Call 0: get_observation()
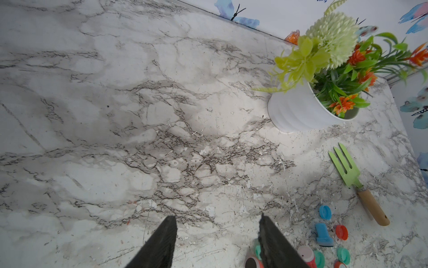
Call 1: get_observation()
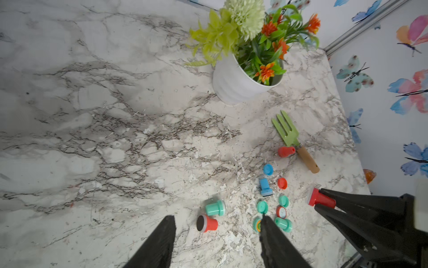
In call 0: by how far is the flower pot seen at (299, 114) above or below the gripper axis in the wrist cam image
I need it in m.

up by 0.003 metres

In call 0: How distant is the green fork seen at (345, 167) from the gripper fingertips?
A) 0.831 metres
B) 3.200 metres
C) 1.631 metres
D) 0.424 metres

D

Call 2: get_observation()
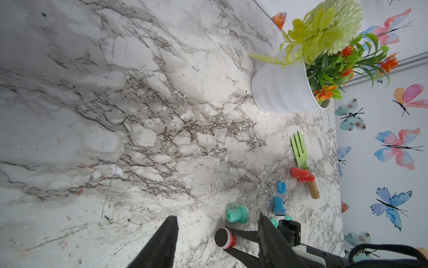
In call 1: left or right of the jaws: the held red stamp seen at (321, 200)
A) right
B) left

A

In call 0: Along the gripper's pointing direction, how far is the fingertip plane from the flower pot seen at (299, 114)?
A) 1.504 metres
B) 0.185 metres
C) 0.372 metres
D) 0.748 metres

B

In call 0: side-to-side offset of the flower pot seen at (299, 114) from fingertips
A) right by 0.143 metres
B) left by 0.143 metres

A

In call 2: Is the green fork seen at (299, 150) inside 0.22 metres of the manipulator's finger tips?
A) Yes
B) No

B

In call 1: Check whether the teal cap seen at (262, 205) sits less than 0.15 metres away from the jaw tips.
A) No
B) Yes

A

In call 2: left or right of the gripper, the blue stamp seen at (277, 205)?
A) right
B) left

A

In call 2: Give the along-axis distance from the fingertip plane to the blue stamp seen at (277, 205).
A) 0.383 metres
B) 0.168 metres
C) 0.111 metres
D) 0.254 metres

B

